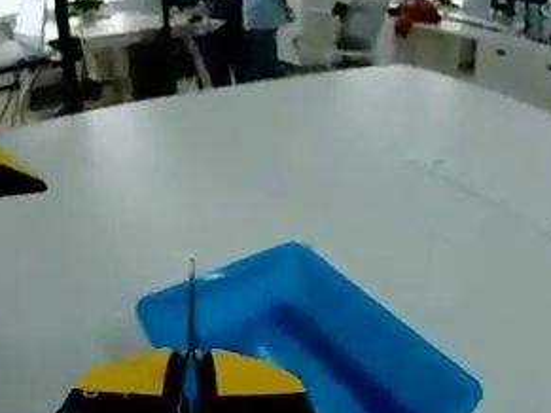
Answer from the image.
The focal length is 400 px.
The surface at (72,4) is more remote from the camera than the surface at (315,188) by 78.4 inches.
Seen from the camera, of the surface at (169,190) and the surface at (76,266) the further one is the surface at (169,190).
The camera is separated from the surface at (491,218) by 16.4 inches.
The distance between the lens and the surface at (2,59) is 25.5 inches.
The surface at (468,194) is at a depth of 18.2 inches.
